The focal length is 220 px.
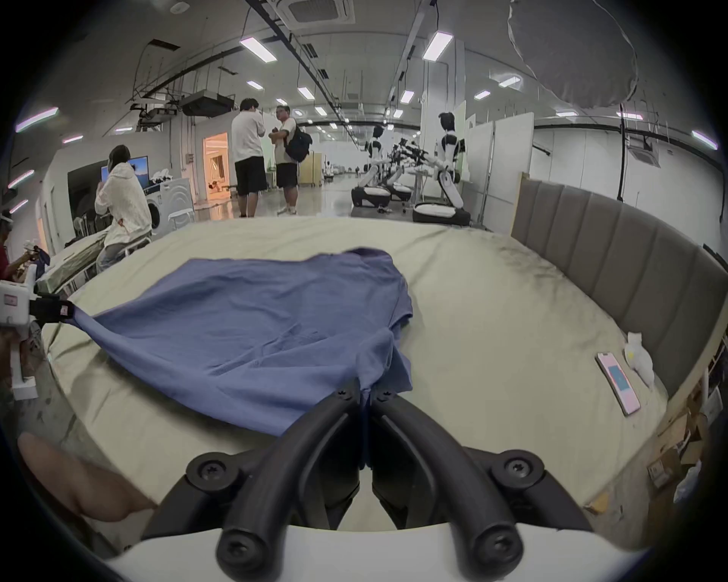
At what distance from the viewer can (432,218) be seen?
2397 millimetres

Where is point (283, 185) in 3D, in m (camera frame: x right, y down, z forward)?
(-1.163, -1.527, 2.733)

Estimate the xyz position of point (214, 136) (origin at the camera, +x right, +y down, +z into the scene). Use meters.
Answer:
(-5.123, -5.275, 4.927)

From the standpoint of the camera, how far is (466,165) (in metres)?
2.948

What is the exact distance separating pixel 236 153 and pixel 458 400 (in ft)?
9.725

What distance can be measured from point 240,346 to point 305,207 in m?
4.096

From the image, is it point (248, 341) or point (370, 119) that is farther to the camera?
point (370, 119)

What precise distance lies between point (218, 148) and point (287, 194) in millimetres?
5831

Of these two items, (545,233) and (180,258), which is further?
(545,233)

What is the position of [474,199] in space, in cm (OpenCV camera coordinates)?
(193.7, -160.9, 325.9)

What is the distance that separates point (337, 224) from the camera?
35.92 inches

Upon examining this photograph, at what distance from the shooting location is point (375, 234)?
2.636 ft

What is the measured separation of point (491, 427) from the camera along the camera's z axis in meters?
0.194

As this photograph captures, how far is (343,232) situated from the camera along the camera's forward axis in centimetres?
80.2

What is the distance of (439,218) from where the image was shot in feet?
7.775

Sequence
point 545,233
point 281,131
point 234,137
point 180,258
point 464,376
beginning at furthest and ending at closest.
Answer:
point 281,131, point 234,137, point 545,233, point 180,258, point 464,376

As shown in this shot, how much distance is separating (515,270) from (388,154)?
12.477 ft

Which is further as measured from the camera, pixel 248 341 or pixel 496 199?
pixel 496 199

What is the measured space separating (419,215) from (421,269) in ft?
7.152

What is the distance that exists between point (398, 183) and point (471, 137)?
7.788 feet

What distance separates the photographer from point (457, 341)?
32.4cm

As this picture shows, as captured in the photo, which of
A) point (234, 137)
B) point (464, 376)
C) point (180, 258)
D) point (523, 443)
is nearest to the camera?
point (523, 443)

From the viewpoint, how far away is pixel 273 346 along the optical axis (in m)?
0.271
